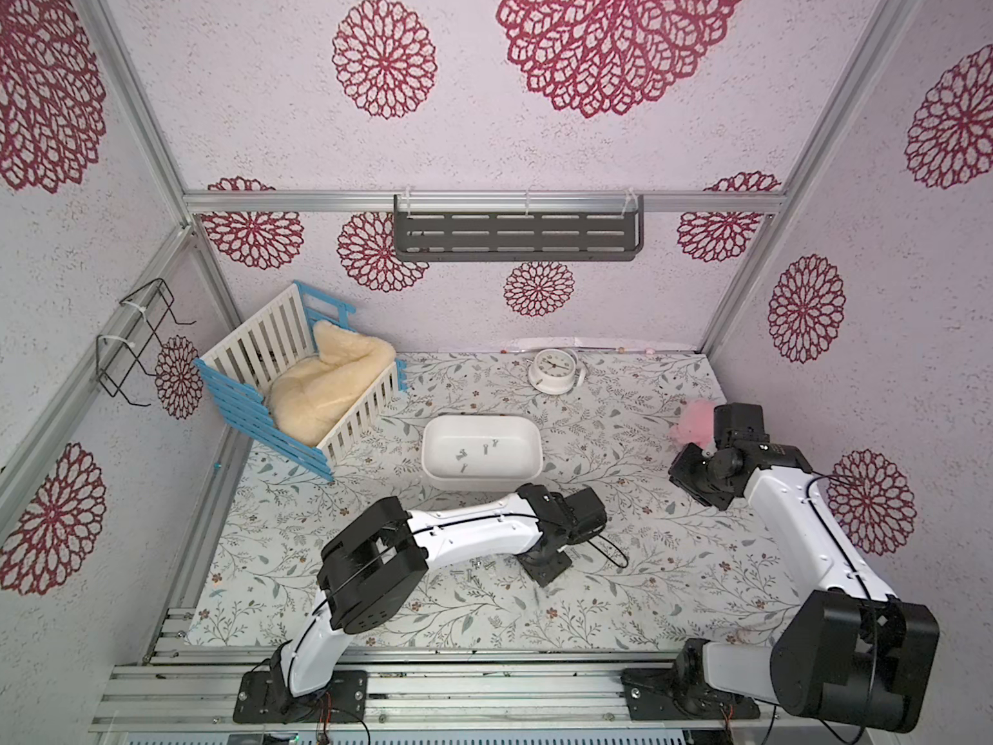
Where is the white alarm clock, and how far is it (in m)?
(554, 370), 1.153 m
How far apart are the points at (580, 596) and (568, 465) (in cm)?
27.1
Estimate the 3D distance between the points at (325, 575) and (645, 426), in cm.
81.9
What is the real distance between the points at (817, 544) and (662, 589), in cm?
43.4
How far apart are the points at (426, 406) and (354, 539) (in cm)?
63.4
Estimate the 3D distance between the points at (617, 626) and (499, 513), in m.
0.42
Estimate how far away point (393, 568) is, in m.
0.48
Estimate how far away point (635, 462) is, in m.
1.04
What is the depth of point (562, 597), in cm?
85.5
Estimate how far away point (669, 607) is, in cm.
84.3
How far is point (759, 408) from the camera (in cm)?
66.5
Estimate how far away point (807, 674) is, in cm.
42.9
